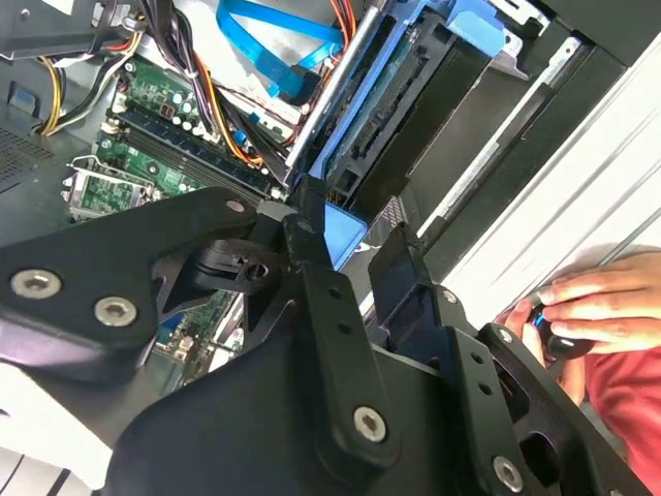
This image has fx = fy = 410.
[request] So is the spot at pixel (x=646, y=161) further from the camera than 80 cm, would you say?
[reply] nope
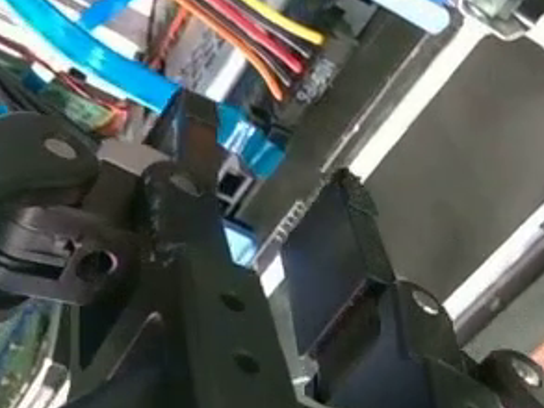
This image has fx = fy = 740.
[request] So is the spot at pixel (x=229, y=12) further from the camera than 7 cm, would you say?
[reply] yep
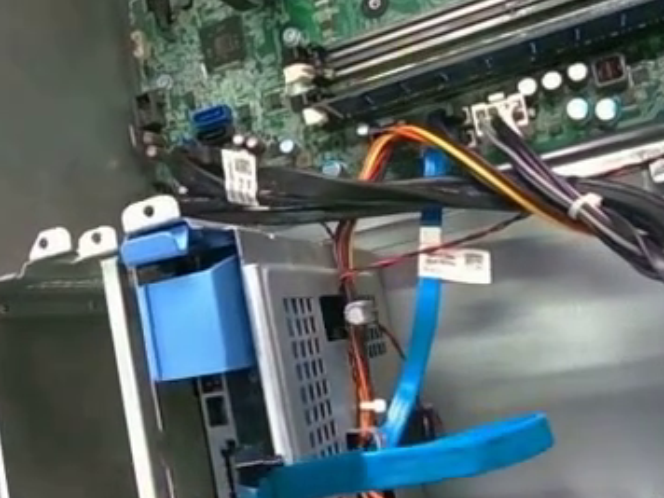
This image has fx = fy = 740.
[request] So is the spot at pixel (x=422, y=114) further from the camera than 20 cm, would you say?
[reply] yep
